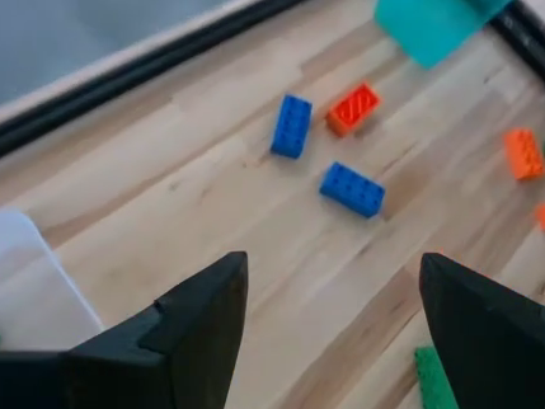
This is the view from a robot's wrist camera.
Report the depth value at the surface at (108, 233). Measure in cm.
Answer: Around 37.2 centimetres
Report the depth value at the surface at (445, 125). Measure in cm.
Answer: Around 50.4 centimetres
Report the depth value at the surface at (125, 244). Measure in cm.
Answer: Around 37.3 centimetres
Report the depth value at the surface at (328, 393). Measure in cm.
Answer: Around 36.9 centimetres
Report the depth value at the surface at (329, 193). Measure in cm.
Answer: Around 42.7 centimetres
